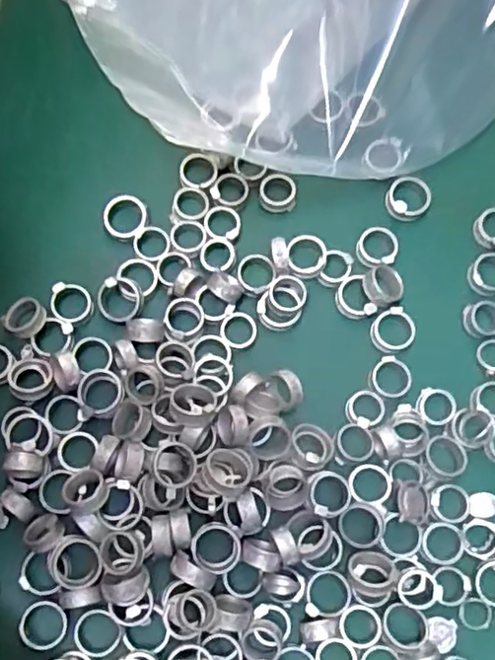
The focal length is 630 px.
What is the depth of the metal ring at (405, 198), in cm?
42.2
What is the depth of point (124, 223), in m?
0.41
